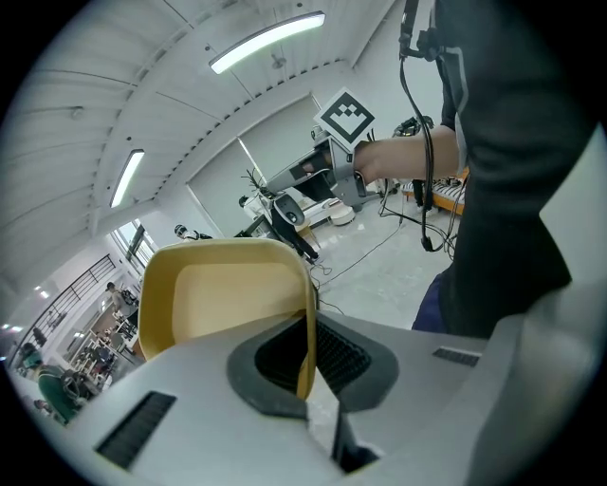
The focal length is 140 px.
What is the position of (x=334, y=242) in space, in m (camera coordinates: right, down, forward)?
(0.472, 0.024, 2.254)

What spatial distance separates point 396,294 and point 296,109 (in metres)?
3.44

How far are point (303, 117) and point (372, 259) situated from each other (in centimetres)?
289.6

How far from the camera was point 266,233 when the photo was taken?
1162 millimetres

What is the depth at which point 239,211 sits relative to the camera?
3.11 m

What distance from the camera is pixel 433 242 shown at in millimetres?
1222

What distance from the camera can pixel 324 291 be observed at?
1.52m

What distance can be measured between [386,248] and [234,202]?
3104 mm

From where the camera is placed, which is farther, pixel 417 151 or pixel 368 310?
pixel 368 310

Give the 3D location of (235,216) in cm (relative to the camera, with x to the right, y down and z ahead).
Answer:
(-163.2, -57.1, 316.4)

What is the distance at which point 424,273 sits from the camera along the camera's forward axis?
104.5 centimetres

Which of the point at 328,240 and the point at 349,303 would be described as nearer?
the point at 349,303

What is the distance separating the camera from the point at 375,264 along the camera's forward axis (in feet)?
4.81

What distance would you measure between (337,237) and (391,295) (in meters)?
1.37

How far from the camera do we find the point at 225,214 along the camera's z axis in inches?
123.19

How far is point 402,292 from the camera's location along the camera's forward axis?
41.08 inches
